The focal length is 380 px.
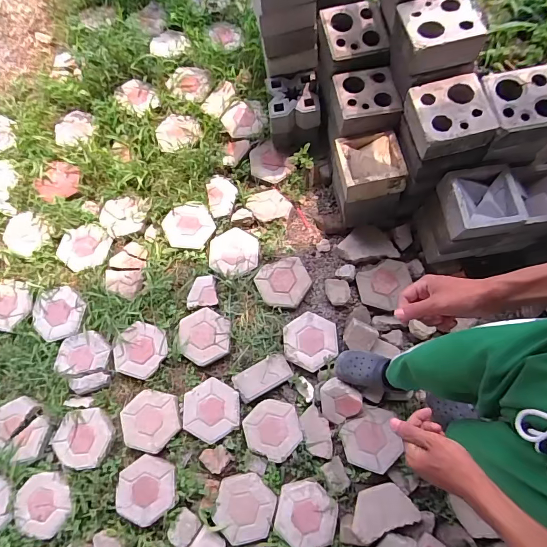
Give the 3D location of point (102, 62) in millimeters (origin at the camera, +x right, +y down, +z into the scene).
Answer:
(-736, -910, 1624)

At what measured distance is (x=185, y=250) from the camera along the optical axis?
152.8 centimetres

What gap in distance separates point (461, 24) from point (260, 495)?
1568mm

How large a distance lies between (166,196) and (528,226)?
129.5cm

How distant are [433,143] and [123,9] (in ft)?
5.14

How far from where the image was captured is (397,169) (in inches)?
47.55

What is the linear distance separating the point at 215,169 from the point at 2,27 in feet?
4.33

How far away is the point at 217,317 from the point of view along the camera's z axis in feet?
4.69

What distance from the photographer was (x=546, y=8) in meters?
1.56

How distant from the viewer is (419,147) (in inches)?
48.85

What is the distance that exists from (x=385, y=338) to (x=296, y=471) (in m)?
0.56

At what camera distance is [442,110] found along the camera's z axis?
1091 millimetres

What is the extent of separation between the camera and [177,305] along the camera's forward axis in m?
1.47

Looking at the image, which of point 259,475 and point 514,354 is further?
point 259,475

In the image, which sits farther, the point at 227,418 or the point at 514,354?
the point at 227,418

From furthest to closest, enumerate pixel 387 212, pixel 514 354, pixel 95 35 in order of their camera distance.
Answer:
pixel 95 35 > pixel 387 212 > pixel 514 354

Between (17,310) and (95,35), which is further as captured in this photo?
(95,35)

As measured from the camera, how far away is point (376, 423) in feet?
4.21

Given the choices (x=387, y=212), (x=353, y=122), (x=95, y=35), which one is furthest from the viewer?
(x=95, y=35)

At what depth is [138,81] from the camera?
167.2 cm

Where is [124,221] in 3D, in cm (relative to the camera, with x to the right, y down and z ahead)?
(-61.2, -21.5, 154.7)

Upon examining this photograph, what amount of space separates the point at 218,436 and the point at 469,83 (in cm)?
138.4

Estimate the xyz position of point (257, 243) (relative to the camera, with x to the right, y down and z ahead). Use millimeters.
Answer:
(-63, -120, 1520)
